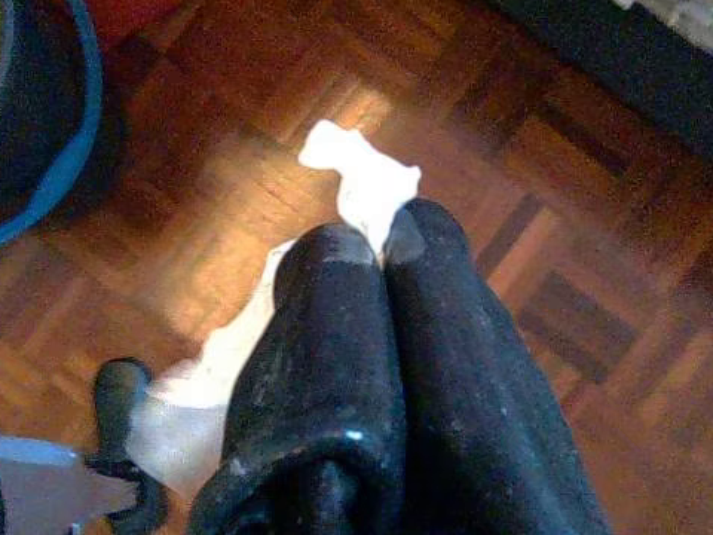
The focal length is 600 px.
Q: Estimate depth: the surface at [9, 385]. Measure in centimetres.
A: 67.7
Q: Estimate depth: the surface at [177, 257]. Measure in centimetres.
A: 67.6
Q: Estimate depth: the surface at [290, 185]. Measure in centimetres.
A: 67.9
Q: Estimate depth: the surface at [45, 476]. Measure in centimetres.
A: 41.9
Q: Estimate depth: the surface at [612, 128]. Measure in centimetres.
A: 68.8
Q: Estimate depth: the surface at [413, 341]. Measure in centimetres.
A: 6.3
